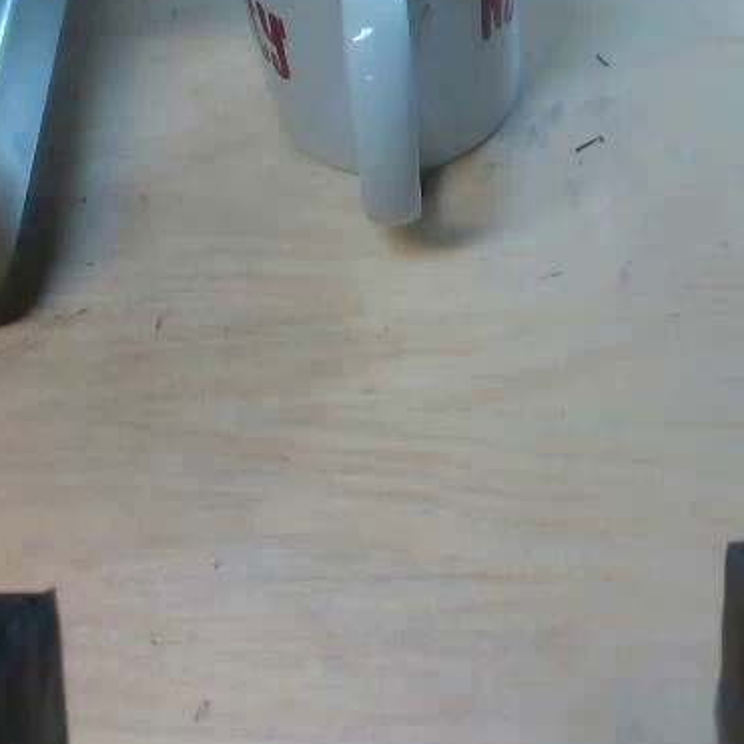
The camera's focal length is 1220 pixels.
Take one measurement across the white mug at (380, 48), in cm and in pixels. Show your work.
Actual span: about 7.6 cm
Edges: (259, 51), (518, 45)
Span in the image = sqrt((518 - 259)^2 + (51 - 45)^2) = 259 px
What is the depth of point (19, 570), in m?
0.317
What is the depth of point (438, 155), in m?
0.371
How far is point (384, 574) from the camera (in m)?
0.303
